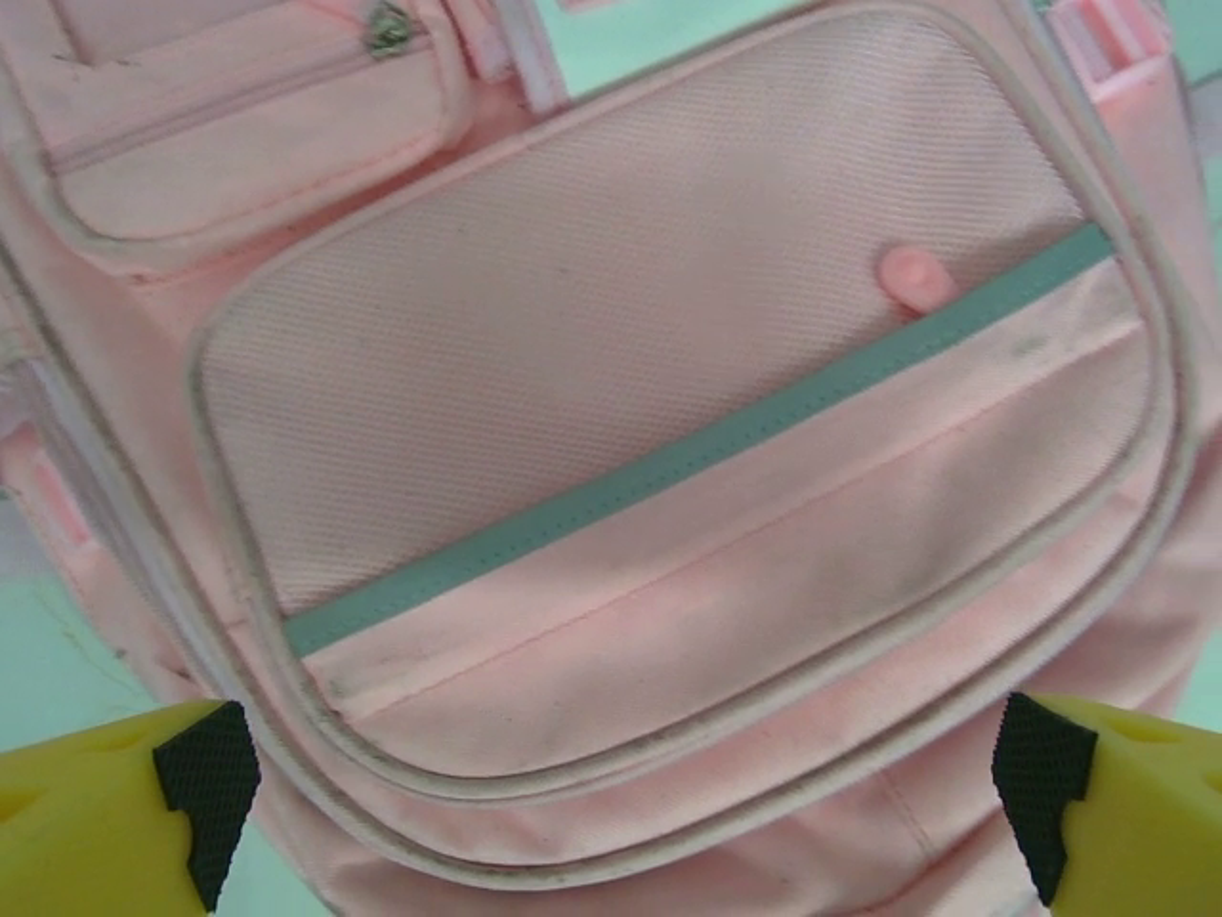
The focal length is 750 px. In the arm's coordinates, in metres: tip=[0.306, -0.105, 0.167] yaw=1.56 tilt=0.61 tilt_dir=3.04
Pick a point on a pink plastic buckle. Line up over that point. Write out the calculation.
Pink plastic buckle: at (1114, 39)
Spot straight below the gripper: (603, 667)
Offset right in the image ≈ 0.147 m
Offset up in the image ≈ 0.169 m
Image right, in the arm's axes = (cos(yaw), sin(yaw)) = (cos(1.56), sin(1.56)) = (0.011, 1.000)
Image up, in the arm's axes = (-sin(yaw), cos(yaw)) = (-1.000, 0.011)
Move = offset right · image right + offset up · image up = 0.147 · (0.011, 1.000) + 0.169 · (-1.000, 0.011) = (-0.167, 0.149) m
New position = tip + move = (0.306, -0.105) + (-0.167, 0.149) = (0.139, 0.044) m
Length of the move = √((-0.167)² + 0.149²) = 0.224 m
Lined up before moving (within 0.02 m)? 0.224 ≥ 0.02, so no
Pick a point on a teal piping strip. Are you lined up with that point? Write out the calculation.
Teal piping strip: at (579, 507)
Spot straight below the gripper: (603, 667)
Offset right in the image ≈ -0.005 m
Offset up in the image ≈ 0.036 m
Image right, in the arm's axes = (cos(yaw), sin(yaw)) = (cos(1.56), sin(1.56)) = (0.011, 1.000)
Image up, in the arm's axes = (-sin(yaw), cos(yaw)) = (-1.000, 0.011)
Move = offset right · image right + offset up · image up = -0.005 · (0.011, 1.000) + 0.036 · (-1.000, 0.011) = (-0.036, -0.005) m
New position = tip + move = (0.306, -0.105) + (-0.036, -0.005) = (0.270, -0.110) m
Length of the move = √((-0.036)² + (-0.005)²) = 0.036 m
Lined up (within 0.02 m)? 0.036 ≥ 0.02, so no
